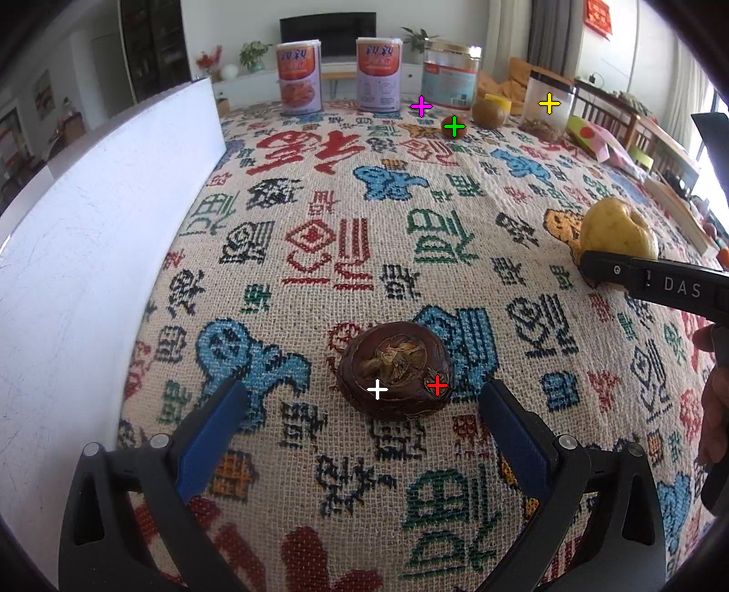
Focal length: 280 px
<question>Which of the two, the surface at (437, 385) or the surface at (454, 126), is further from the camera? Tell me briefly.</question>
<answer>The surface at (454, 126) is the more distant one.</answer>
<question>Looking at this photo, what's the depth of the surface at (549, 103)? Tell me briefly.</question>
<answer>About 29.1 centimeters.</answer>
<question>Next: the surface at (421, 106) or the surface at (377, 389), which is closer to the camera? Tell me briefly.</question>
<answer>The surface at (377, 389) is the nearer one.</answer>
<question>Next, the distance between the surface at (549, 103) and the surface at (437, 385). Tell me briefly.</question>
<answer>Just about 48.9 centimeters.</answer>
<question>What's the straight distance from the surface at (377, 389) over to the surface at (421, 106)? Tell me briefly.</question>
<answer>I get 44.1 centimeters.</answer>
